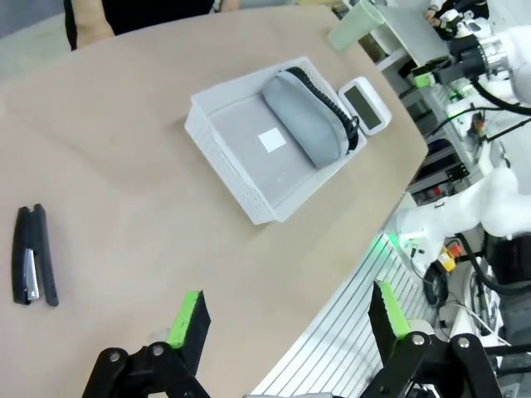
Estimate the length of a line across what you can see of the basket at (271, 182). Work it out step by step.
Real size ~ 21.3 cm
Edge pixels: (237, 79), (317, 189)
Size in pixels = sqrt((317 - 237)**2 + (189 - 79)**2) = 136 px
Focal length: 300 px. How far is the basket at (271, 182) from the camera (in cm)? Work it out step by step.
Depth = focal length * real size / size in pixels = 300 * 21.3 / 136 = 47.0 cm
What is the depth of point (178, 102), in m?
0.457
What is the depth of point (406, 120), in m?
0.849
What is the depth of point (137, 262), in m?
0.360
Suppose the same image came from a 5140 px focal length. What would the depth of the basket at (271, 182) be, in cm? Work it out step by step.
Depth = focal length * real size / size in pixels = 5140 * 21.3 / 136 = 805.0 cm
